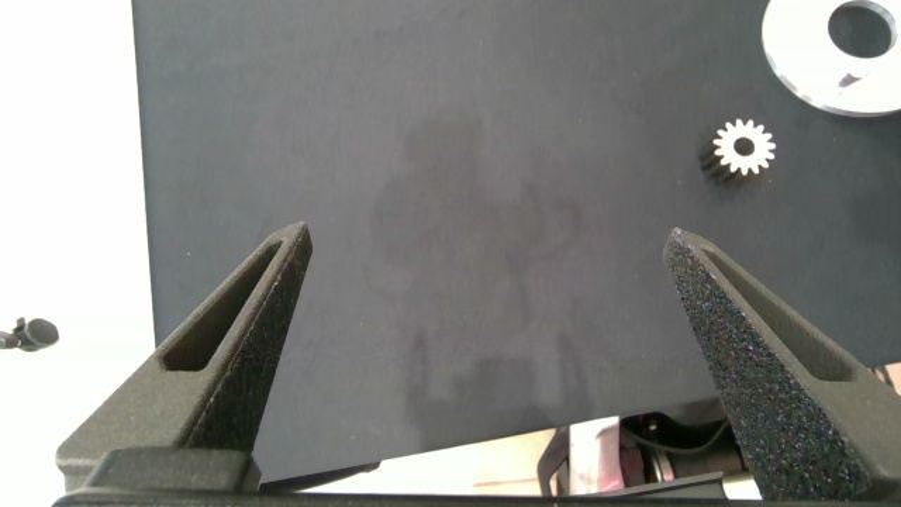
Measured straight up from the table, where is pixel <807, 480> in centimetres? 27 cm
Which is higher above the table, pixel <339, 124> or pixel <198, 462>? Pixel <198, 462>
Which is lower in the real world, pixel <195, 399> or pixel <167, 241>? Pixel <167, 241>
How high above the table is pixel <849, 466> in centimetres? 28 cm
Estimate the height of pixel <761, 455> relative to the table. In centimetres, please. 26 cm
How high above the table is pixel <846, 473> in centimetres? 28 cm
